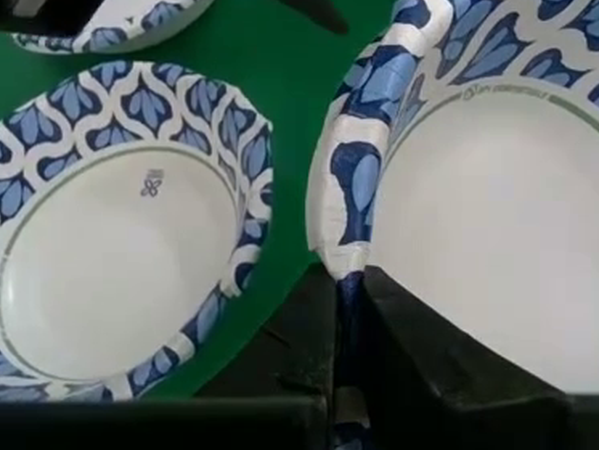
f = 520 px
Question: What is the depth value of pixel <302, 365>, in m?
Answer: 0.066 meters or so.

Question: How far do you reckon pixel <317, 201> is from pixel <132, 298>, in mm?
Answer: Close to 176 millimeters.

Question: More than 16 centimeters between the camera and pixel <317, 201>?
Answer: no

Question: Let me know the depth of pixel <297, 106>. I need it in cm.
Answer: That's 30.0 centimeters.

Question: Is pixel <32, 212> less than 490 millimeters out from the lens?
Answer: yes

